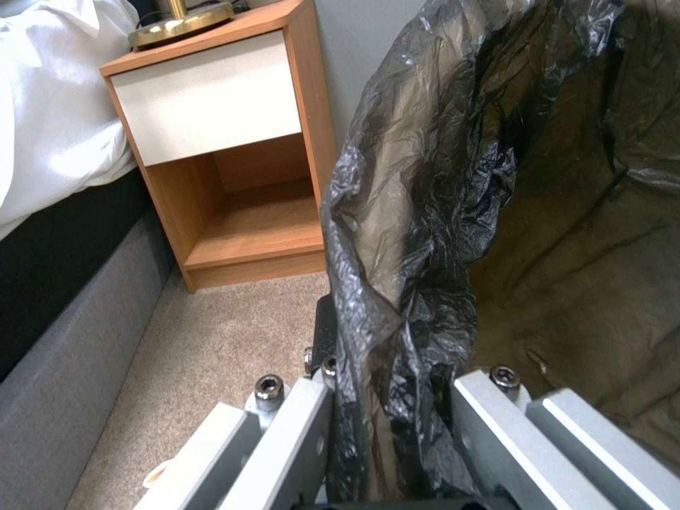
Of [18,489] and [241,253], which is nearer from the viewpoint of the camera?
[18,489]

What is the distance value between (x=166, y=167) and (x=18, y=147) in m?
0.28

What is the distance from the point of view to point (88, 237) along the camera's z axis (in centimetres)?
63.2

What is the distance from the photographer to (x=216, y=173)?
3.205ft

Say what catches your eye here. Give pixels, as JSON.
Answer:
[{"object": "crinkled black bag", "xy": [425, 213]}]

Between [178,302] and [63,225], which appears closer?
[63,225]

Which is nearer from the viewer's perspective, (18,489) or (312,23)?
(18,489)

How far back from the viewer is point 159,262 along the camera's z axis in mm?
837

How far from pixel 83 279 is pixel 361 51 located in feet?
2.28

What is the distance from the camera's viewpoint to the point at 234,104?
2.056ft

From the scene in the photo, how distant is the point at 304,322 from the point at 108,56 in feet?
1.78

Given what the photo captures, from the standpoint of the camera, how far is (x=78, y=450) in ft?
1.86

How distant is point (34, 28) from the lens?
1.796 feet

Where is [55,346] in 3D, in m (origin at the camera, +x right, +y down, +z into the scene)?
(-0.457, 0.105, 0.553)

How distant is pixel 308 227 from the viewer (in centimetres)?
81.2

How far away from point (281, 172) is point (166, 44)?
15.33 inches

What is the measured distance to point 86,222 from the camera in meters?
0.63

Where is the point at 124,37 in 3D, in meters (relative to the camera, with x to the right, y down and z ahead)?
(-0.443, -0.343, 0.706)
